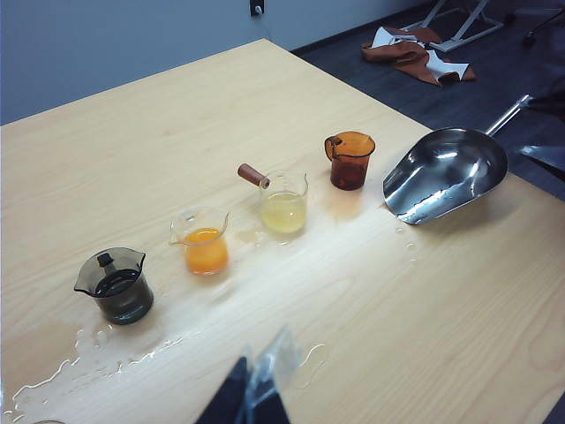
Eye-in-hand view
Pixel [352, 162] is 51 millimetres above the table.
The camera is 383 millimetres above the table.
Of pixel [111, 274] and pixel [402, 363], pixel [402, 363] is lower.
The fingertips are 288 millimetres off the table.
